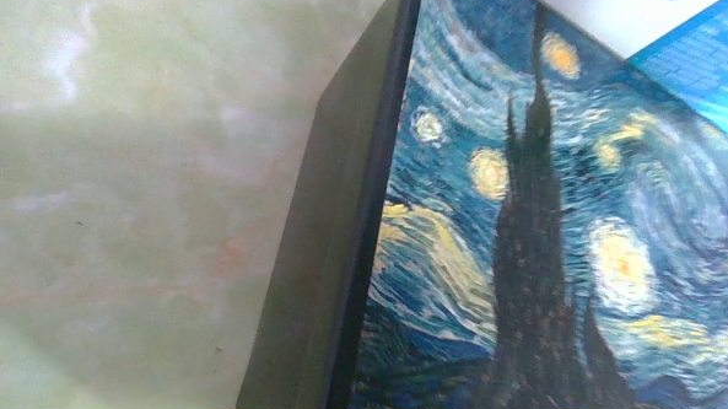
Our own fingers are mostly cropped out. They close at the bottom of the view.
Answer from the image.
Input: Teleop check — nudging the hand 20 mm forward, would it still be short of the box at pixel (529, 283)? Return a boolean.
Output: true
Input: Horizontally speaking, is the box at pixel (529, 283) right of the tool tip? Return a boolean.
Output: true
